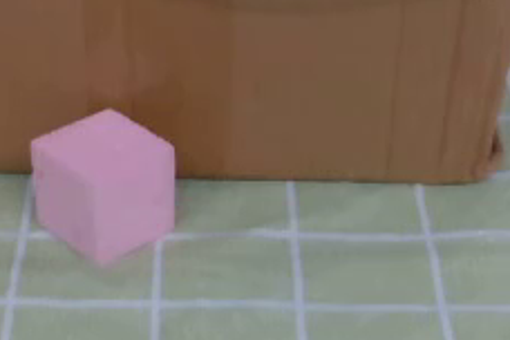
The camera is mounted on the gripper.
Q: I'm wondering whether the pink cube located at [104, 173] is less wide than 3 cm. Reply YES or NO.
A: NO
